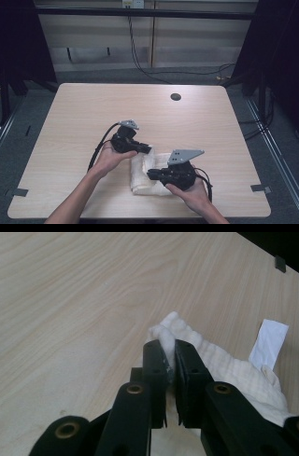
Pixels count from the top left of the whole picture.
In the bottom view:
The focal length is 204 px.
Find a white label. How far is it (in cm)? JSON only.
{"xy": [268, 343], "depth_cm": 24.0}
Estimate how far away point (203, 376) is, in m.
0.08
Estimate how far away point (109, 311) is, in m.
0.19
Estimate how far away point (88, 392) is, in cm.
14.9
